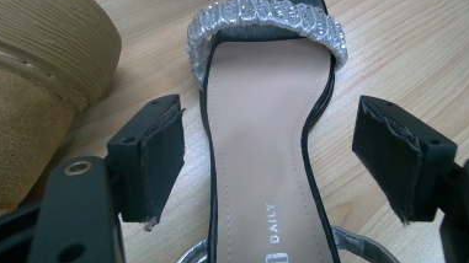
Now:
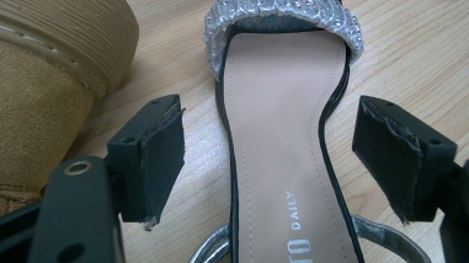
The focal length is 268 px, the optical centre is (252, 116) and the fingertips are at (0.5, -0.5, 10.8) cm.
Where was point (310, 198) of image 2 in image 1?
[291, 210]
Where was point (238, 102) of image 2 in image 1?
[221, 112]
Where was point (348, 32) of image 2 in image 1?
[331, 40]
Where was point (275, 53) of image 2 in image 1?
[259, 61]
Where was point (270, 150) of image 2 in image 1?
[251, 161]
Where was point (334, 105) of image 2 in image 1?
[318, 113]
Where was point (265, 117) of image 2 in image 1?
[248, 127]
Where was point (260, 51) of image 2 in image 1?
[244, 59]
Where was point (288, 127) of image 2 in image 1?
[271, 136]
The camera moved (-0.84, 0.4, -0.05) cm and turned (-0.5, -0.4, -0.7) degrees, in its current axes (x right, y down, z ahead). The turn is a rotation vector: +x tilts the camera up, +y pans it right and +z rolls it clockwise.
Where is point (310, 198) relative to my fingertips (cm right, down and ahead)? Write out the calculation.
In image 1: (291, 210)
Lens distortion: small
Corrected for the turn = (291, 210) rotated by (0.5, 0.4, 0.7) degrees = (292, 208)
Parallax in x = 292 - 310 = -18 px
Pixels from centre = 292 - 252 = 40 px
Depth = (focal length · move right - pixels from centre · move ahead) / parallax = (268 · (-0.84) - 40 · (-0.05)) / (-18) = (-225.12 - (-2)) / (-18) = -223.12 / (-18) = 12.4 cm
Right of the camera = (x - centre x) · depth / focal length = (310 - 252) · 12.4 / 268 = 2.7 cm
Down from the camera = (y - centre y) · depth / focal length = (198 - 116) · 12.4 / 268 = 3.8 cm
Offset = (right, down, depth) - fingertips = (2.7, 3.8, 12.4) - (0.5, -0.5, 10.8) = (2.2, 4.3, 1.6) cm
If I closed now, would that point be between the fingertips? no
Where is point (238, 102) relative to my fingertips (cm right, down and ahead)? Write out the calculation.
In image 1: (221, 112)
Lens distortion: small
Corrected for the turn = (221, 112) rotated by (0.5, 0.4, 0.7) degrees = (223, 109)
Parallax in x = 223 - 238 = -15 px
Pixels from centre = 223 - 252 = -29 px
Depth = (focal length · move right - pixels from centre · move ahead) / parallax = (268 · (-0.84) - (-29) · (-0.05)) / (-15) = (-225.12 - 1.45) / (-15) = -226.57 / (-15) = 15.1 cm
Right of the camera = (x - centre x) · depth / focal length = (238 - 252) · 15.1 / 268 = -0.8 cm
Down from the camera = (y - centre y) · depth / focal length = (102 - 116) · 15.1 / 268 = -0.8 cm
Offset = (right, down, depth) - fingertips = (-0.8, -0.8, 15.1) - (0.5, -0.5, 10.8) = (-1.3, -0.3, 4.3) cm
If I closed now, would that point be between the fingertips? no
